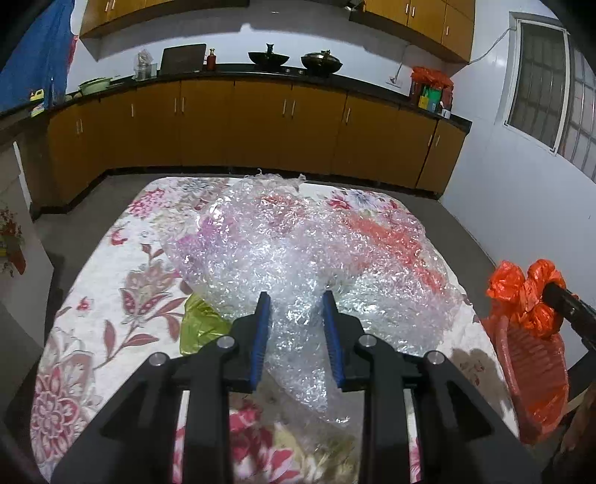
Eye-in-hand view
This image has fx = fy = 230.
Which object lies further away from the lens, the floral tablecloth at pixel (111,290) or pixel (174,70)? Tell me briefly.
Pixel (174,70) sits farther back.
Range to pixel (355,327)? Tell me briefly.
That's 8.6 centimeters.
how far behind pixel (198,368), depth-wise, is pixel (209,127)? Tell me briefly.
About 128.8 centimeters.
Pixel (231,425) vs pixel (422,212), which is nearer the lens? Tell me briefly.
That's pixel (231,425).
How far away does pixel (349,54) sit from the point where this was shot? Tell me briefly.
Maybe 147.5 centimeters.
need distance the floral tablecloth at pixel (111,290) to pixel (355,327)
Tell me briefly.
Best guess: 26.3 centimeters.
